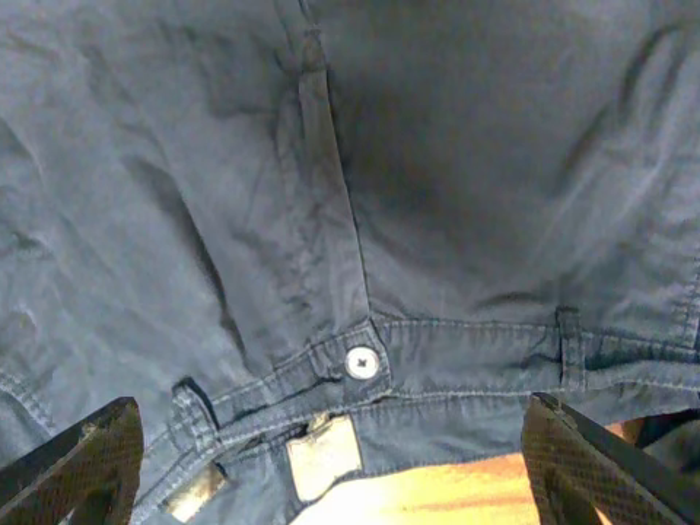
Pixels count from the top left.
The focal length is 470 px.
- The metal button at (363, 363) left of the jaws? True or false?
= False
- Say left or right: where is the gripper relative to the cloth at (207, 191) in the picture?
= right
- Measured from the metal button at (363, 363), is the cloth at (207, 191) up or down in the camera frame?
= up
